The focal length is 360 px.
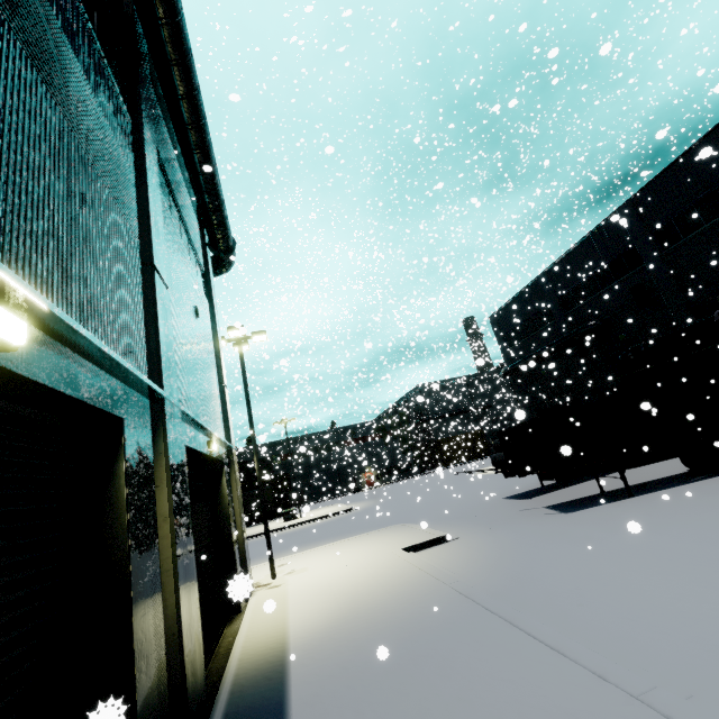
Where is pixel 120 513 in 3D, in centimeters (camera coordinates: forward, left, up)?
(431, 286, -185)

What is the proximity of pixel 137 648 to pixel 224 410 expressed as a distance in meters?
10.0

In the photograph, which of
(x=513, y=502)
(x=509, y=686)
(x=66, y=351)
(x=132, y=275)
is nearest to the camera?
(x=66, y=351)

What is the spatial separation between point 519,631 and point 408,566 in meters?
5.45

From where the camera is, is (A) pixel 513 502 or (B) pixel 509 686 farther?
(A) pixel 513 502

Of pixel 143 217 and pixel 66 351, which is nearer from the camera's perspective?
pixel 66 351

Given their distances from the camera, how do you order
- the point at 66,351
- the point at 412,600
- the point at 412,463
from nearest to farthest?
1. the point at 66,351
2. the point at 412,600
3. the point at 412,463

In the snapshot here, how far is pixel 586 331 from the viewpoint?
2589 centimetres

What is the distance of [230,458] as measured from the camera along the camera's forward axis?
1309cm

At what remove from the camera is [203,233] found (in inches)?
628

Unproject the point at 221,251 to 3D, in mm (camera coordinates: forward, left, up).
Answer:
(15648, 5990, 4719)

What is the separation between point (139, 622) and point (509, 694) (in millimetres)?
4570

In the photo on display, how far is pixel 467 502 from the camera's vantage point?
71.0ft

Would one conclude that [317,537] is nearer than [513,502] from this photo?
No

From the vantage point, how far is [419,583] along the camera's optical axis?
917 cm

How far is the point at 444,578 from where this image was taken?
9.04 m

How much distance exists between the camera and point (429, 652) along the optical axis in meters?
5.88

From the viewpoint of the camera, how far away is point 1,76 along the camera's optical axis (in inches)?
129

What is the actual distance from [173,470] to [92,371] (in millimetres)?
2317

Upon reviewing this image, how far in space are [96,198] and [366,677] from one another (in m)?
8.13

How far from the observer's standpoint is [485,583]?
8.84 meters

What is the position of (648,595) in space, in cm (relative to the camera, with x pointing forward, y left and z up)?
(648, -522, -427)

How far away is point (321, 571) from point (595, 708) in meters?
10.4
